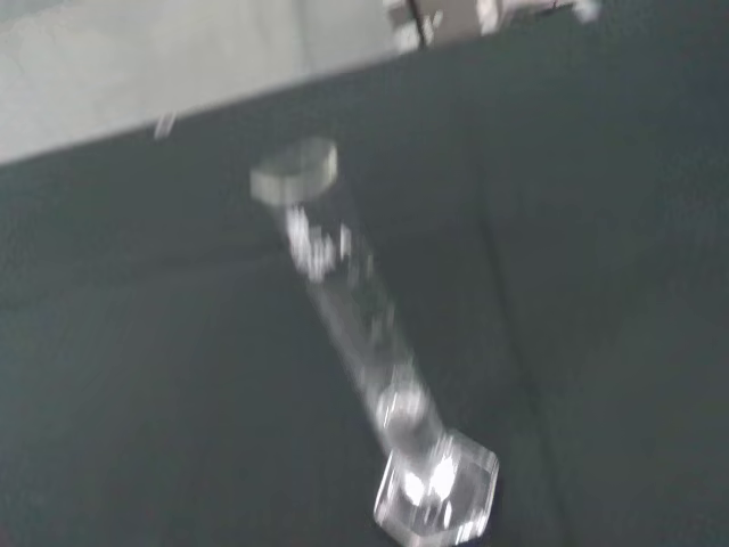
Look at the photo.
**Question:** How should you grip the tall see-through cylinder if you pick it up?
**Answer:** Gently, as it may break

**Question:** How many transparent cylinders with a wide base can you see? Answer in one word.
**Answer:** One

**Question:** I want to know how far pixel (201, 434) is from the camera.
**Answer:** 42.2 centimeters

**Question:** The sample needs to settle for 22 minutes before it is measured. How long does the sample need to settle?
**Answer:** 22 minutes

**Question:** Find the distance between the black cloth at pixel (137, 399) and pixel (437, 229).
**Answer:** 24.2 centimeters

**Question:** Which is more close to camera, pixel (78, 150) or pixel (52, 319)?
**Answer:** Pixel (52, 319)

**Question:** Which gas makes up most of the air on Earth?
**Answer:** Nitrogen

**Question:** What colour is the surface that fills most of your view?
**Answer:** Dark greenish grey

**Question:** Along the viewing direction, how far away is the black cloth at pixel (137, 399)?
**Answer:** 46.5 centimeters

